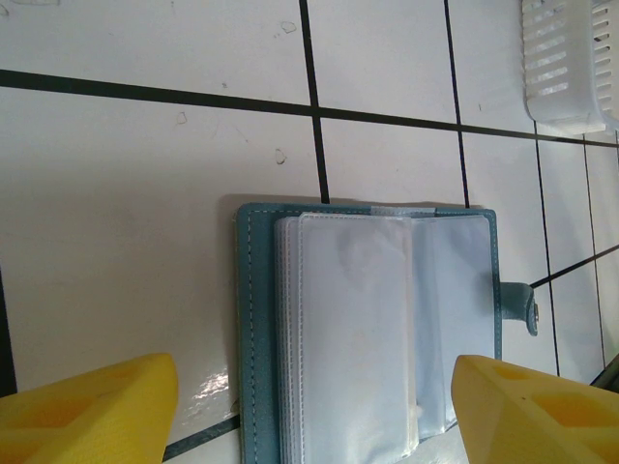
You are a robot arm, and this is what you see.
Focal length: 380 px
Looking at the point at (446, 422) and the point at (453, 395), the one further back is the point at (446, 422).
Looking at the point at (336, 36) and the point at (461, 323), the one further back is the point at (461, 323).
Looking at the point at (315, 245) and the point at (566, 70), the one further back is the point at (566, 70).
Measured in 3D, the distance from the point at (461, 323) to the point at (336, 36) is 14.0 cm.
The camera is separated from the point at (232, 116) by 12.2 cm.
